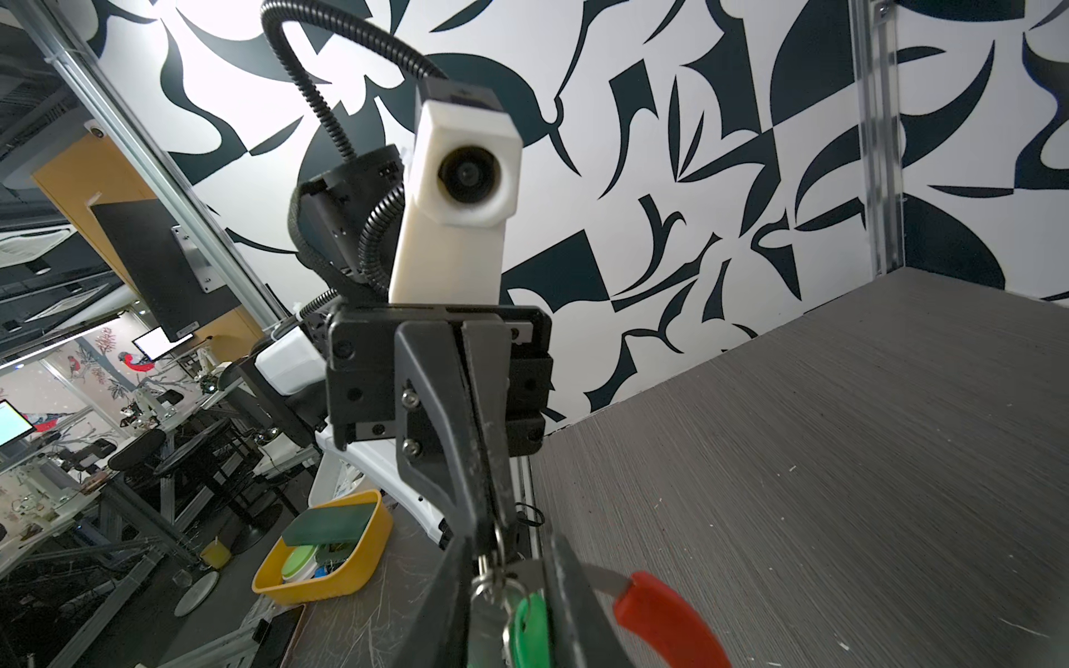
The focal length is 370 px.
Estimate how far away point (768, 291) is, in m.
0.703
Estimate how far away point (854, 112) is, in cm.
59.5
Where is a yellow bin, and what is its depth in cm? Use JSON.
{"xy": [347, 569], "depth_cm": 59.2}
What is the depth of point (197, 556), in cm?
244.1
